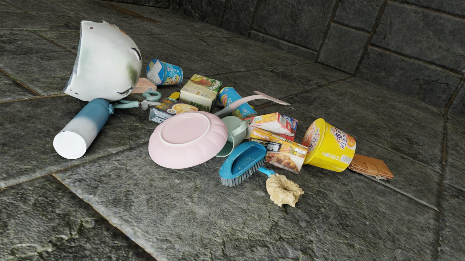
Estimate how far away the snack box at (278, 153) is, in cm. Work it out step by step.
Opposite edges: (249, 139), (303, 161)
True size across the line of sight ≈ 15.5 cm
Size in pixels = √((303 − 249)² + (161 − 139)²) = 58 px
Focal length ≈ 330 px
Depth = focal length × true size / size in pixels = 330 × 15.5 / 58 = 88.2 cm
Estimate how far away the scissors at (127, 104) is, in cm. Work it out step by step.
Opposite edges: (114, 108), (160, 93)
True size across the line of sight ≈ 13.8 cm
Size in pixels = √((160 − 114)² + (108 − 93)²) = 48 px
Depth = focal length × true size / size in pixels = 330 × 13.8 / 48 = 94.9 cm
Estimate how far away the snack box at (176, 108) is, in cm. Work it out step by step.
Opposite edges: (148, 119), (191, 105)
True size across the line of sight ≈ 13.3 cm
Size in pixels = √((191 − 148)² + (119 − 105)²) = 45 px
Depth = focal length × true size / size in pixels = 330 × 13.3 / 45 = 97.5 cm
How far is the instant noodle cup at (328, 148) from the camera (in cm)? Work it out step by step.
Opposite edges: (304, 135), (350, 163)
True size across the line of sight ≈ 15.1 cm
Size in pixels = √((350 − 304)² + (163 − 135)²) = 54 px
Depth = focal length × true size / size in pixels = 330 × 15.1 / 54 = 92.3 cm
